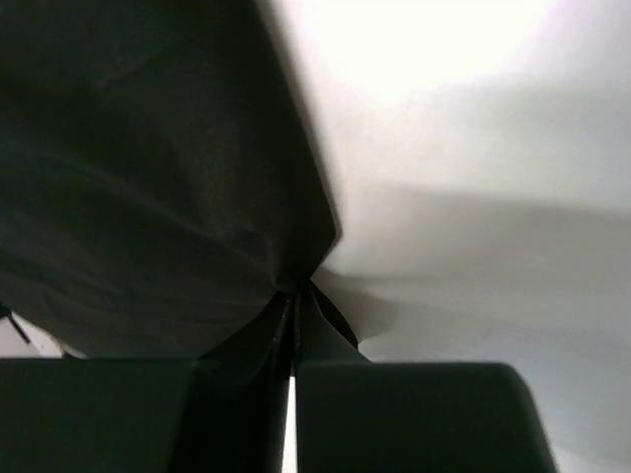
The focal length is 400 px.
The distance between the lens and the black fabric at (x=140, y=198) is 0.155m.
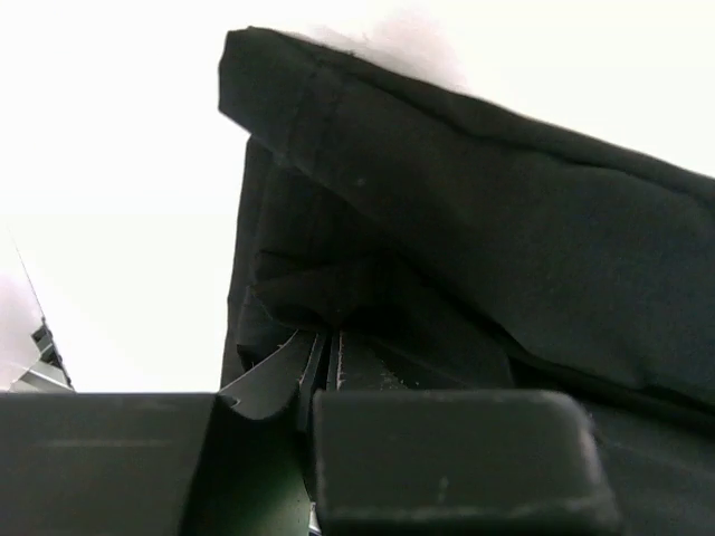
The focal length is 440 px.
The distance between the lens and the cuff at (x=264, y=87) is 0.110m.
